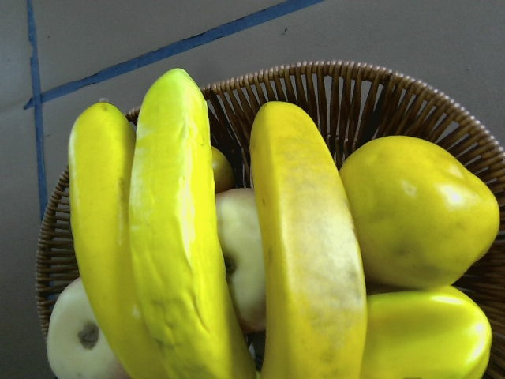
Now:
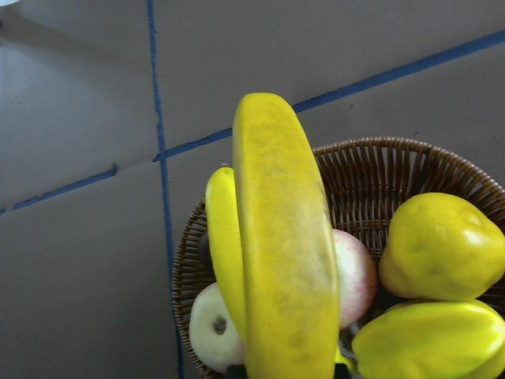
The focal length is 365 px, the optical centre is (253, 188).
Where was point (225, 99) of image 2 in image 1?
[120, 22]
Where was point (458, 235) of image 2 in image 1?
[437, 195]
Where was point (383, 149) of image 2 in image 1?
[326, 79]
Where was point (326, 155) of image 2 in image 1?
[248, 89]
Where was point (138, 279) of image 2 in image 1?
[4, 267]
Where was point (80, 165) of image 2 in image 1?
out of view
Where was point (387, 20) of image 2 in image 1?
out of view
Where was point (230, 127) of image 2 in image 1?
[126, 60]
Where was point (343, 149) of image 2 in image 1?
[272, 80]
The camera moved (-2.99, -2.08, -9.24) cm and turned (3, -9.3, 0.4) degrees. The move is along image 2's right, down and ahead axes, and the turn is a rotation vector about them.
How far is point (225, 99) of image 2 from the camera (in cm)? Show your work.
In image 1: (120, 22)
Lens distortion: small
Without the rotation = (120, 22) rotated by (-3, 9.3, -0.4) degrees = (185, 52)
Parallax in y = 52 - 99 = -47 px
Pixels from centre = 52 - 188 = -136 px
Depth = (focal length * move down - pixels from centre * move ahead) / parallax = (365 * (-2.08) - (-136) * (-9.24)) / (-47) = (-759.2 - 1256.64) / (-47) = -2015.84 / (-47) = 42.9 cm
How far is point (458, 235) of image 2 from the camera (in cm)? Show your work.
In image 1: (437, 195)
Lens distortion: small
Without the rotation = (437, 195) rotated by (-3, 9.3, -0.4) degrees = (519, 214)
Parallax in x = 519 - 458 = 61 px
Pixels from centre = 519 - 253 = 266 px
Depth = (focal length * move right - pixels from centre * move ahead) / parallax = (365 * (-2.99) - 266 * (-9.24)) / 61 = (-1091.35 - (-2457.84)) / 61 = 1366.49 / 61 = 22.4 cm
